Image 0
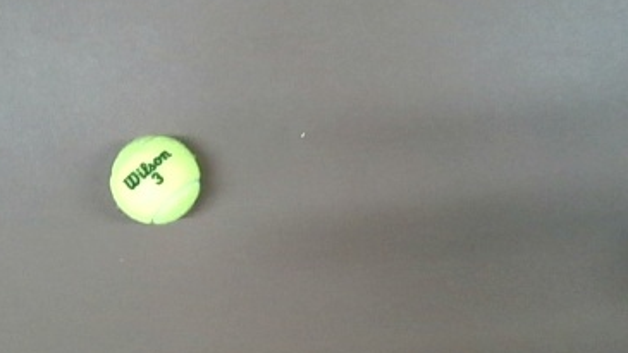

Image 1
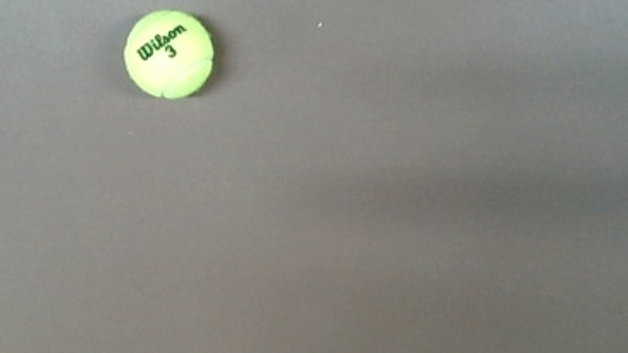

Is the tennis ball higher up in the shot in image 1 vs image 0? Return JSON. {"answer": "yes"}
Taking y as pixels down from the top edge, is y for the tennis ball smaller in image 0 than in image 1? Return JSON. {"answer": "no"}
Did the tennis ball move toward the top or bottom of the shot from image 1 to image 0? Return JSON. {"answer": "bottom"}
